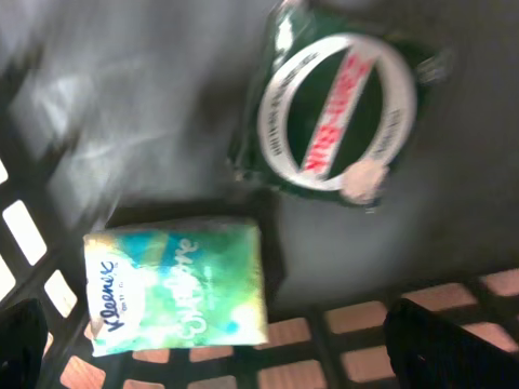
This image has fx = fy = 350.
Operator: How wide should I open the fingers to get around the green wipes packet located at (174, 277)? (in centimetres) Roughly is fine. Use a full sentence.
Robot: A grasp on the green wipes packet located at (174, 277) requires a jaw opening of about 5 cm.
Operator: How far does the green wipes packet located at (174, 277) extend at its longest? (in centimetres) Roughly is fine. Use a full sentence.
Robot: Measured end to end, the green wipes packet located at (174, 277) is approximately 7 cm.
